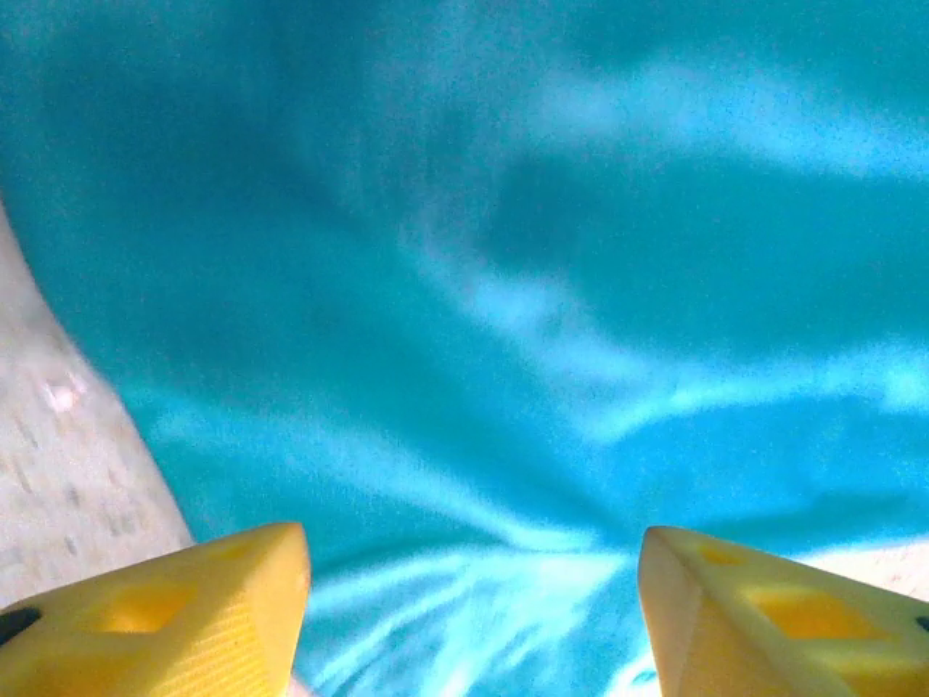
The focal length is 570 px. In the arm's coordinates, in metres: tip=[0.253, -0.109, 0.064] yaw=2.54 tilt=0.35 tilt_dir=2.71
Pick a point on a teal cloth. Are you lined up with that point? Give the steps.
Teal cloth: pixel (475, 289)
Where the gripper would land: (399, 402)
Gap right in the picture ≈ 0.019 m
Gap up in the picture ≈ 0.027 m
Picture right, in the arm's axes = (cos(yaw), sin(yaw)) = (cos(2.54), sin(2.54)) = (-0.824, 0.566)
Picture up, in the arm's axes = (-sin(yaw), cos(yaw)) = (-0.566, -0.824)
Move = gap right · picture right + gap up · picture up = 0.019 · (-0.824, 0.566) + 0.027 · (-0.566, -0.824) = (-0.031, -0.011) m
Target = tip + move = (0.253, -0.109) + (-0.031, -0.011) = (0.222, -0.120) m
Distance to move = √((-0.031)² + (-0.011)²) = 0.033 m
Lined up (within 0.02 m)? 0.033 ≥ 0.02, so no
